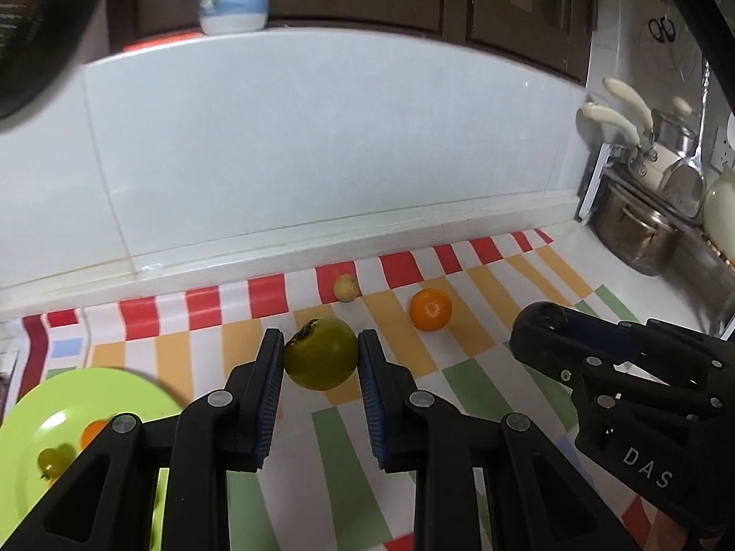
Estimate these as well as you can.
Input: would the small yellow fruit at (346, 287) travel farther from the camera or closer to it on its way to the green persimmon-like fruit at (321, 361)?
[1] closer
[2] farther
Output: [1] closer
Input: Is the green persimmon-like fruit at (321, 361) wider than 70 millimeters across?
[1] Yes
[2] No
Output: [2] No
